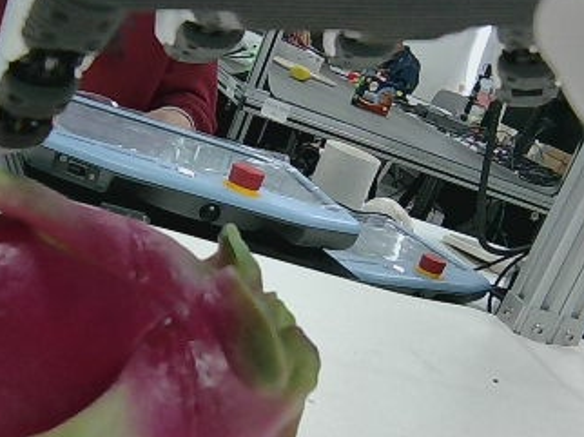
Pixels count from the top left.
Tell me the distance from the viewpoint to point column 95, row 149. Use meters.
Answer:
0.652
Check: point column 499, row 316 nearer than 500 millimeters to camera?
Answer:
nope
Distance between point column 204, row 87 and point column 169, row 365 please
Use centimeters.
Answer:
126.0
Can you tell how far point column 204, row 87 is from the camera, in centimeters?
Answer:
140.1
